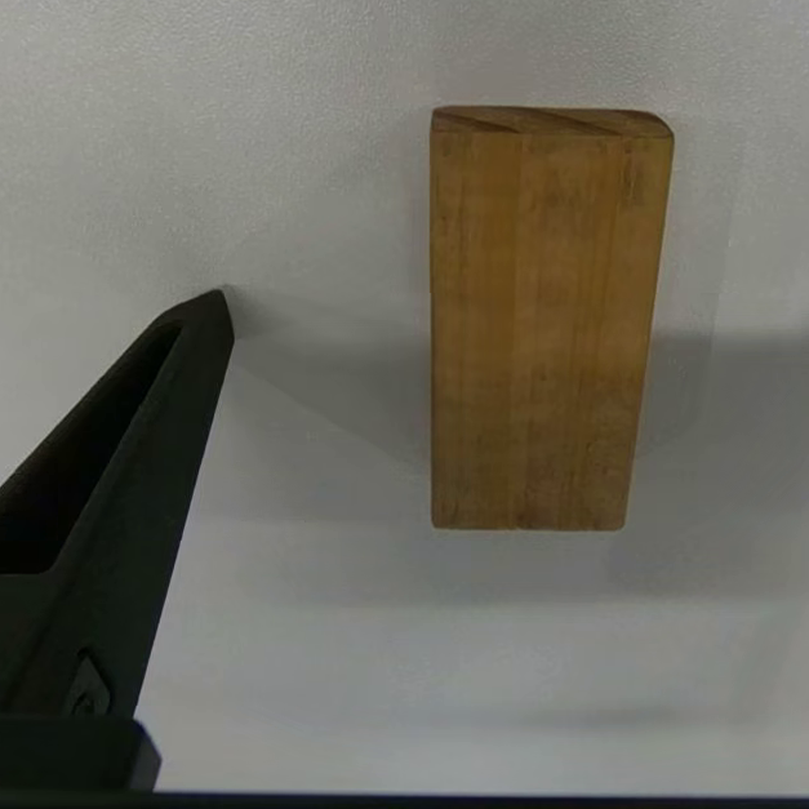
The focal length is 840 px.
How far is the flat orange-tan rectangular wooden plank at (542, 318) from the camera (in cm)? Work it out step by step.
Real span ≈ 3.6 cm
Edges: (431, 317), (652, 320)
Apparent span = √((652 - 431)² + (320 - 317)²) = 221 px
Depth = focal length · real span / apparent span = 840 · 3.6 / 221 = 13.7 cm
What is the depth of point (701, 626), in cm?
19.7
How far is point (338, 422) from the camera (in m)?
0.17
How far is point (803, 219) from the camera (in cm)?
15.5
